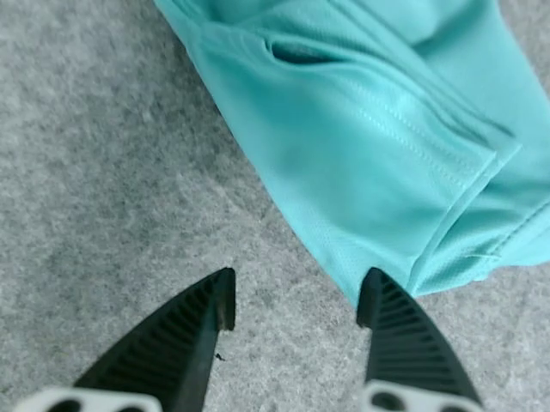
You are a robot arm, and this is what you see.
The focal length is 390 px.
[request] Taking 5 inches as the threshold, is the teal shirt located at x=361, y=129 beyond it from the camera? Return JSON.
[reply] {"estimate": true}
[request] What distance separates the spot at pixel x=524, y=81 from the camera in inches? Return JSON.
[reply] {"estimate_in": 6.6}
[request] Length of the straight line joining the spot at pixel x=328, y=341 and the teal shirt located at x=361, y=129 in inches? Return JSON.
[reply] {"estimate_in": 3.8}
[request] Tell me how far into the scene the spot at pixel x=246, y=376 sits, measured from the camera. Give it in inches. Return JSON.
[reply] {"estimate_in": 6.9}
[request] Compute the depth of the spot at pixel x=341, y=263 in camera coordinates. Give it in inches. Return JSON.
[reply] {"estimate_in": 6.3}
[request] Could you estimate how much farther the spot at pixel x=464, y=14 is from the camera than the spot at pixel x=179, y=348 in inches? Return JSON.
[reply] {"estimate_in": 3.2}
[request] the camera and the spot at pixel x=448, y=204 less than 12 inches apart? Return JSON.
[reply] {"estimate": true}
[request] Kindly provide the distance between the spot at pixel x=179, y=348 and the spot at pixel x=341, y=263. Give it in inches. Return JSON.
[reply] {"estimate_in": 3.4}
